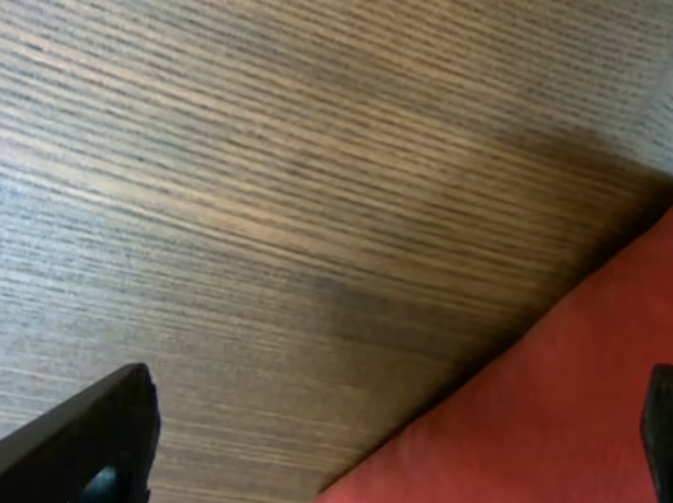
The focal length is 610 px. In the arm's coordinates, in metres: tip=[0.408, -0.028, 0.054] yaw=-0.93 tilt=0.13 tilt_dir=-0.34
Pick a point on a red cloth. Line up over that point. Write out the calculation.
Red cloth: pixel (662, 310)
Where the gripper would land: (375, 215)
Gap right in the picture ≈ 0.069 m
Gap up in the picture ≈ -0.018 m
Picture right, in the arm's axes = (cos(yaw), sin(yaw)) = (cos(-0.93), sin(-0.93)) = (0.598, -0.802)
Picture up, in the arm's axes = (-sin(yaw), cos(yaw)) = (0.802, 0.598)
Move = gap right * picture right + gap up * picture up = 0.069 * (0.598, -0.802) + (-0.018) * (0.802, 0.598) = (0.027, -0.066) m
Goal = tip + move = (0.408, -0.028) + (0.027, -0.066) = (0.435, -0.094) m
Distance to move = sqrt(0.027^2 + (-0.066)^2) = 0.071 m
Lined up before the move (within 0.02 m)? 0.071 >= 0.02, so no
